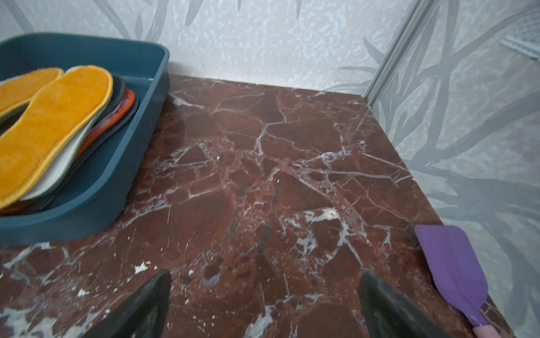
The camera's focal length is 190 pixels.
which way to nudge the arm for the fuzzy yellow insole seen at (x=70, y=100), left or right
Left.
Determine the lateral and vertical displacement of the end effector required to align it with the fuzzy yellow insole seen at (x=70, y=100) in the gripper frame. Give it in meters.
0.265 meters to the left, then 0.052 meters up.
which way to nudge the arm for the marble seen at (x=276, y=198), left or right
Right.
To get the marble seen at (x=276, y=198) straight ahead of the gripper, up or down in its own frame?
Down.
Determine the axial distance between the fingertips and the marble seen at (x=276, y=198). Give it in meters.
0.164 meters.
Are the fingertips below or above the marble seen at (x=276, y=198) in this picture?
Below.
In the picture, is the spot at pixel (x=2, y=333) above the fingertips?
No.
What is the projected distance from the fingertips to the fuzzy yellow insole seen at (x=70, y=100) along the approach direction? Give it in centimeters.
20.6 centimeters.
